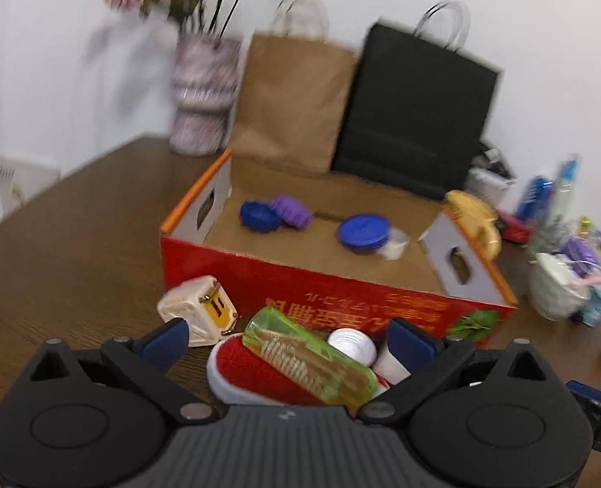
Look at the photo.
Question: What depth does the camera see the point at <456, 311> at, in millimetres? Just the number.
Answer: 250

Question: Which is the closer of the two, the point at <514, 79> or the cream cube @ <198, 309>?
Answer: cream cube @ <198, 309>

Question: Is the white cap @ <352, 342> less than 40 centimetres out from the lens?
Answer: yes

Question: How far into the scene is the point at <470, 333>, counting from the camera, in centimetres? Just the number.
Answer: 26.6

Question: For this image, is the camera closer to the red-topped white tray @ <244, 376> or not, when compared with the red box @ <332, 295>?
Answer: yes

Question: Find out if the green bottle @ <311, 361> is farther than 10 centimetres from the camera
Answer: yes

